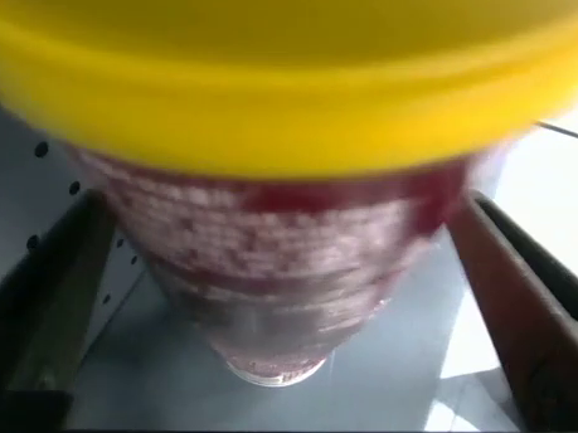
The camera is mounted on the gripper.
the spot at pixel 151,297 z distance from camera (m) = 0.22
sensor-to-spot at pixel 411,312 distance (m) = 0.22
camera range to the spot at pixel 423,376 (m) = 0.20
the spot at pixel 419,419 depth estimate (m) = 0.19
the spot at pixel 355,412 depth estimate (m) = 0.19
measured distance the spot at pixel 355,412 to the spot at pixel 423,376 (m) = 0.04
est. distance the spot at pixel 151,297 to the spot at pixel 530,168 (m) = 0.24
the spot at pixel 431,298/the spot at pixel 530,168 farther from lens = spot at pixel 530,168
